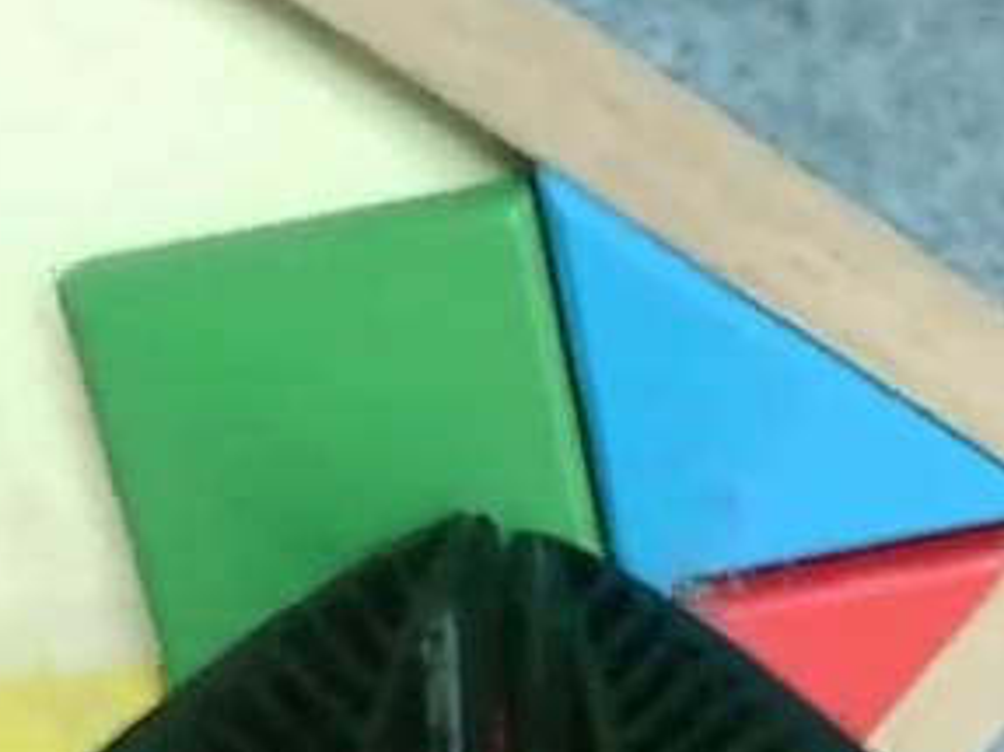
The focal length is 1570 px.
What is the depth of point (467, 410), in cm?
11.8
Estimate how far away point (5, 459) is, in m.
0.126
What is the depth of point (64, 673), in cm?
13.0
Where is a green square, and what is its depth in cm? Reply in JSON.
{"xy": [337, 379], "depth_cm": 11.7}
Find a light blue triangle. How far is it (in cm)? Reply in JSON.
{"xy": [750, 449], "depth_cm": 12.0}
